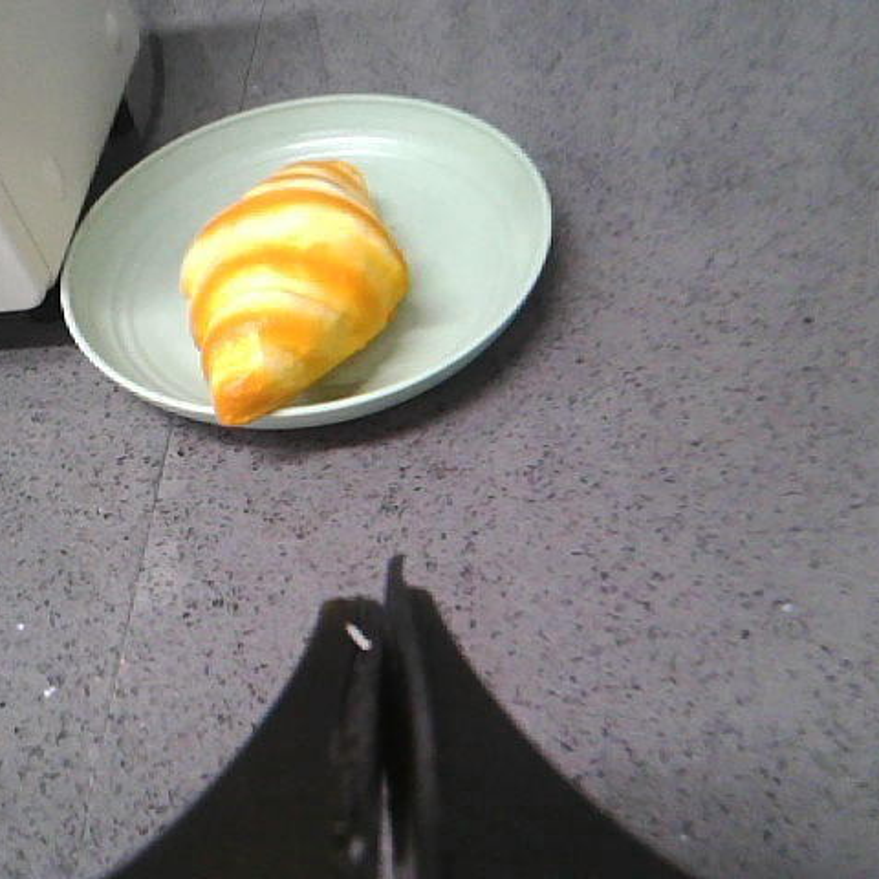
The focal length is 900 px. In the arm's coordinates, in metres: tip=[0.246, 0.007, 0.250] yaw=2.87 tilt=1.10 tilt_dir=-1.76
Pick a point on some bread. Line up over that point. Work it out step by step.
Bread: at (297, 273)
Going straight down, the gripper lands: below the image
Error right in the image: about -0.038 m
Error up in the image: about 0.181 m
Image right, in the arm's axes = (cos(yaw), sin(yaw)) = (cos(2.87), sin(2.87)) = (-0.963, 0.268)
Image up, in the arm's axes = (-sin(yaw), cos(yaw)) = (-0.268, -0.963)
Move = error right * image right + error up * image up = -0.038 * (-0.963, 0.268) + 0.181 * (-0.268, -0.963) = (-0.012, -0.184) m
Goal = tip + move = (0.246, 0.007) + (-0.012, -0.184) = (0.234, -0.177) m
Distance to move = sqrt((-0.012)^2 + (-0.184)^2) = 0.184 m
Already lined up (within 0.02 m)? 0.184 >= 0.02, so no
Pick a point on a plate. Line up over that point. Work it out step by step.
Plate: at (460, 193)
Going straight down, the gripper lands: below the image
Error right in the image: about 0.018 m
Error up in the image: about 0.277 m
Image right, in the arm's axes = (cos(yaw), sin(yaw)) = (cos(2.87), sin(2.87)) = (-0.963, 0.268)
Image up, in the arm's axes = (-sin(yaw), cos(yaw)) = (-0.268, -0.963)
Move = error right * image right + error up * image up = 0.018 * (-0.963, 0.268) + 0.277 * (-0.268, -0.963) = (-0.092, -0.262) m
Goal = tip + move = (0.246, 0.007) + (-0.092, -0.262) = (0.154, -0.255) m
Distance to move = sqrt((-0.092)^2 + (-0.262)^2) = 0.278 m
Already lined up (within 0.02 m)? 0.278 >= 0.02, so no
